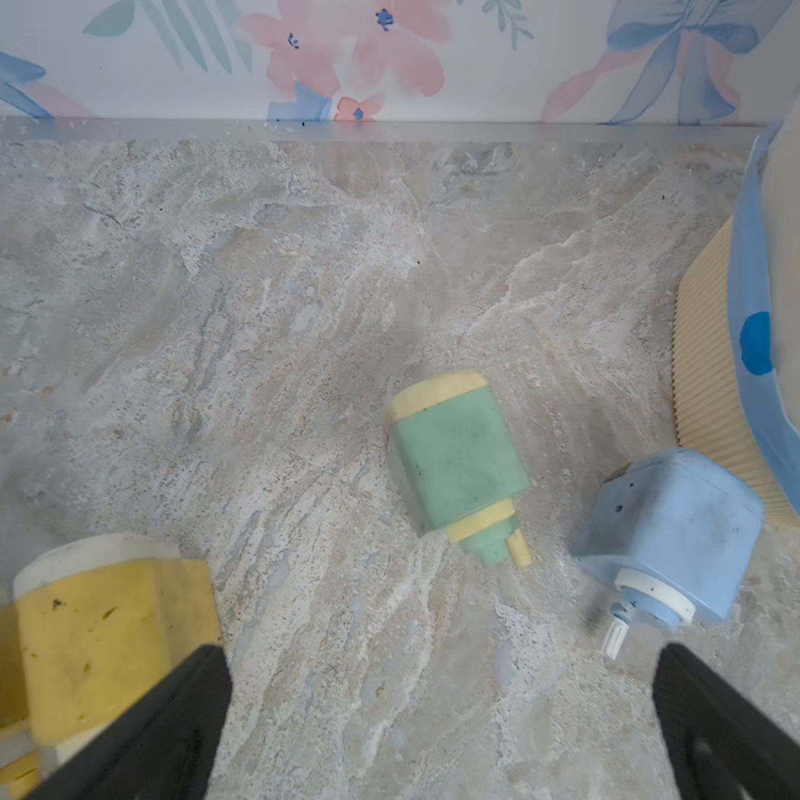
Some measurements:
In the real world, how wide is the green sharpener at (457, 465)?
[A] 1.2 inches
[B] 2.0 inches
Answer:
B
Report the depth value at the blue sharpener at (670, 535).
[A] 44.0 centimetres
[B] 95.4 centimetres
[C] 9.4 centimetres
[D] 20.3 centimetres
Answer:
D
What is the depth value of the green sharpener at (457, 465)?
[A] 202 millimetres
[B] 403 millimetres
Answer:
A
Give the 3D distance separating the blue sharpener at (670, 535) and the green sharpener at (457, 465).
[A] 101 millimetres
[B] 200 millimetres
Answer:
A
